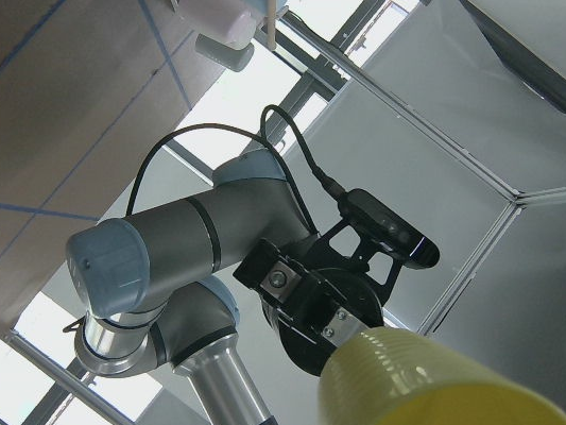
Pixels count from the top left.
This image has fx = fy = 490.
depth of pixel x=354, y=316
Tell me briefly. 371 millimeters.
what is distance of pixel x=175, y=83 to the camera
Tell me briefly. I'd estimate 1137 millimeters.
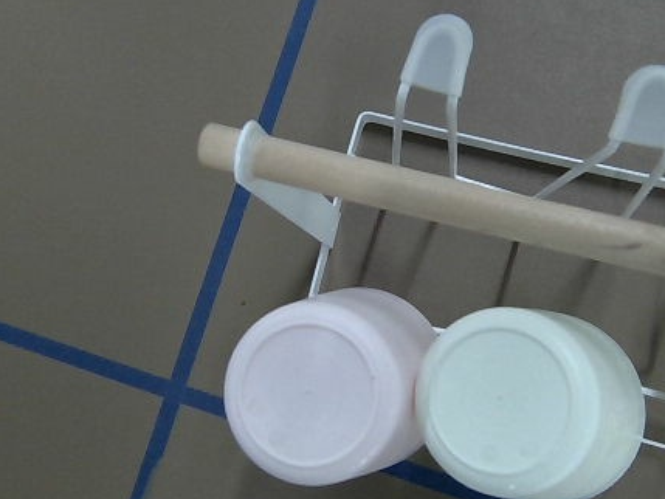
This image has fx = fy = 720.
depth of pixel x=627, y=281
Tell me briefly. 360 millimeters.
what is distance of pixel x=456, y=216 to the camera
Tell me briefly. I'd estimate 207 millimeters.
